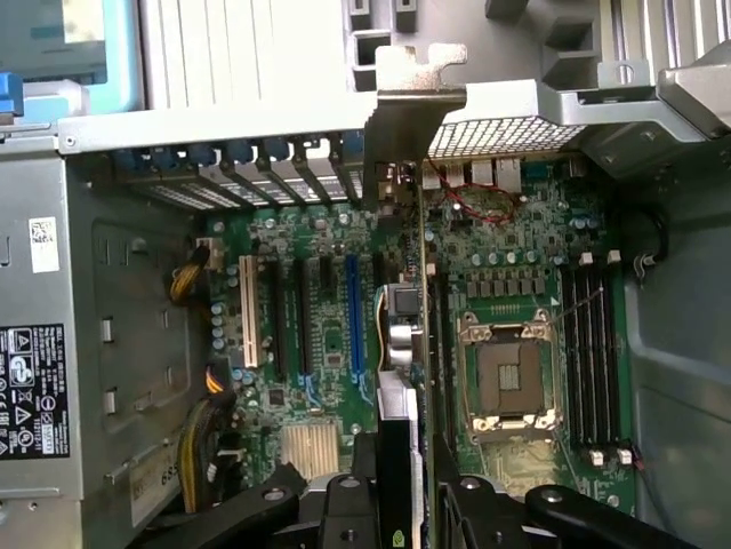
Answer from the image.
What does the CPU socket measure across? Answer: 7.5 centimetres
